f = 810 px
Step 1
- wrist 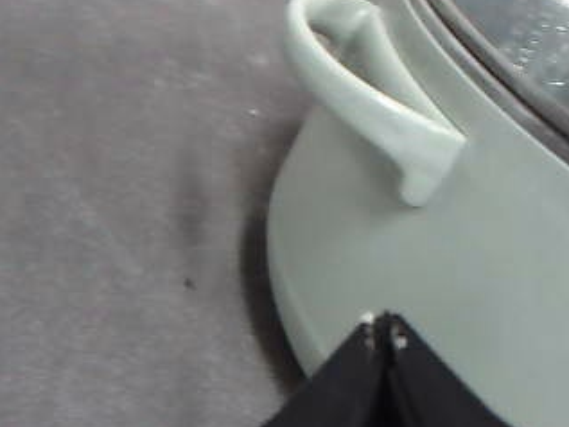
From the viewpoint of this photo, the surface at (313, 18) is 22.9 cm away.
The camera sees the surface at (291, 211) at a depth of 28.2 cm.
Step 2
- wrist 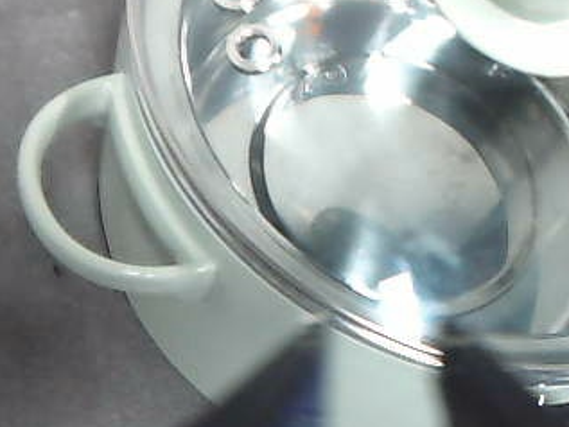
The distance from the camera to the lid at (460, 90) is 39.5 cm.
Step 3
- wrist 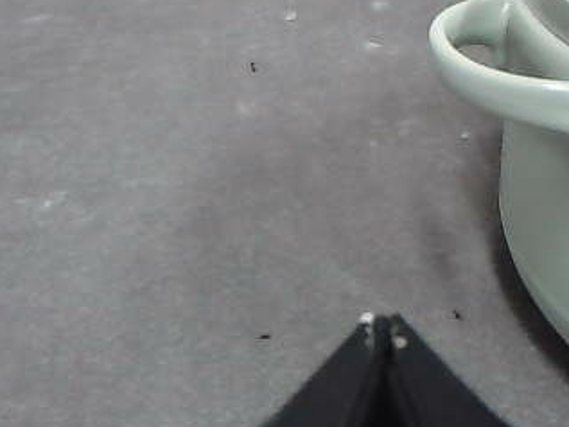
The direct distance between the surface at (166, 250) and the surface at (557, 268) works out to 17.8 cm.
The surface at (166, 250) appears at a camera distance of 36.4 cm.
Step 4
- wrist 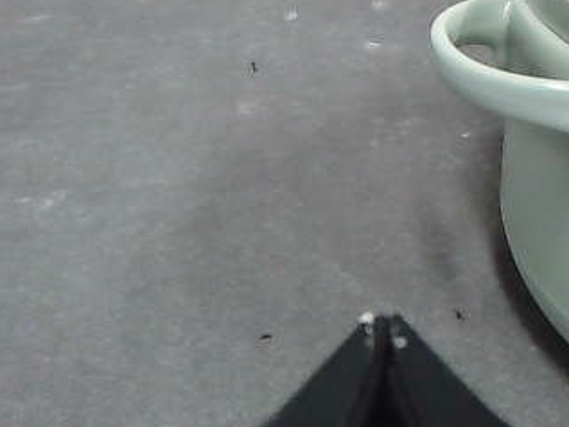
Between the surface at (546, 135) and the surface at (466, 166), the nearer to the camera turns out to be the surface at (546, 135).
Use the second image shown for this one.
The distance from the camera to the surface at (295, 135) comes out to 38.7 cm.
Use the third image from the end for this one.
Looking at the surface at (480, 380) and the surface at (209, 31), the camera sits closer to the surface at (480, 380).
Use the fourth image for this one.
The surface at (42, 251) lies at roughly 37.6 cm from the camera.
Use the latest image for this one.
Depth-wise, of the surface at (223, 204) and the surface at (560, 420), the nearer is the surface at (560, 420).
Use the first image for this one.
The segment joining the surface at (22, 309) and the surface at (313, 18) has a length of 13.0 cm.
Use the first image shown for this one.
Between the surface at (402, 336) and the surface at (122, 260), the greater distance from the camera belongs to the surface at (122, 260).
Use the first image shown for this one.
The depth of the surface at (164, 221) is 32.8 cm.
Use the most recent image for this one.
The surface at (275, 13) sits 58.4 cm from the camera.
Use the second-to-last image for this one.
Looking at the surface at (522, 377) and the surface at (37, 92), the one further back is the surface at (37, 92).
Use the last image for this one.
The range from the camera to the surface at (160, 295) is 34.0 cm.
